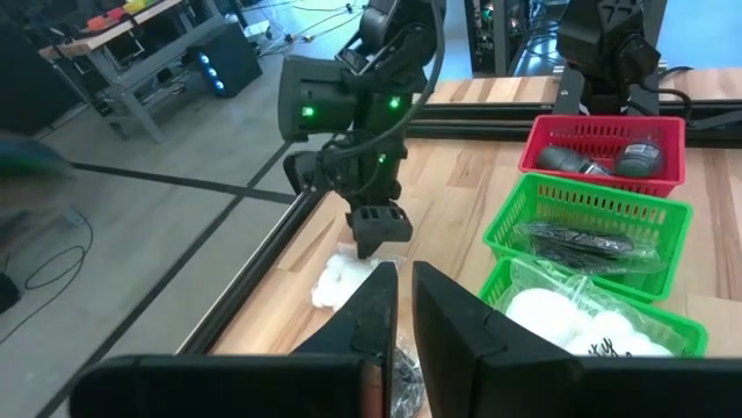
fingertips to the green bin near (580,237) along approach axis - 21 centimeters
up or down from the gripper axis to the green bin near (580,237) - Down
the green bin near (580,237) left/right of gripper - Right
